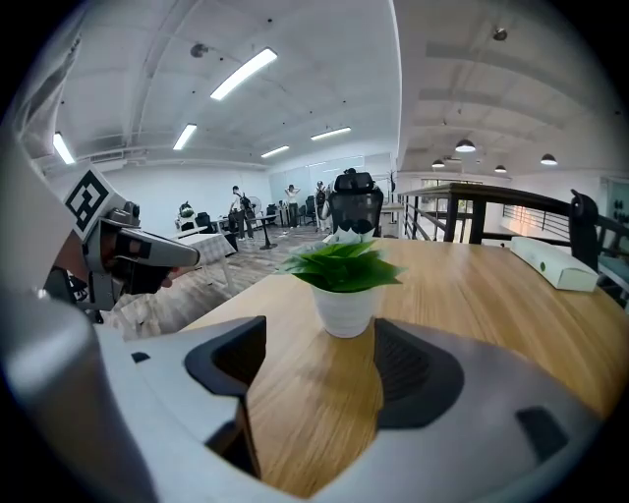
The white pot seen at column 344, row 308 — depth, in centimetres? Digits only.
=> 17.1
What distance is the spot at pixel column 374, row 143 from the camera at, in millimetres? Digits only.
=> 3963
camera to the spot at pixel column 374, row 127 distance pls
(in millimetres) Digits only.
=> 3653
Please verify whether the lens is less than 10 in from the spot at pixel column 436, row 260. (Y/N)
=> N
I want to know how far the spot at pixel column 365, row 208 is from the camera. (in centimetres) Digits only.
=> 127.4
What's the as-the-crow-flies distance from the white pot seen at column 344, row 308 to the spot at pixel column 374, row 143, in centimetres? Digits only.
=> 536.5
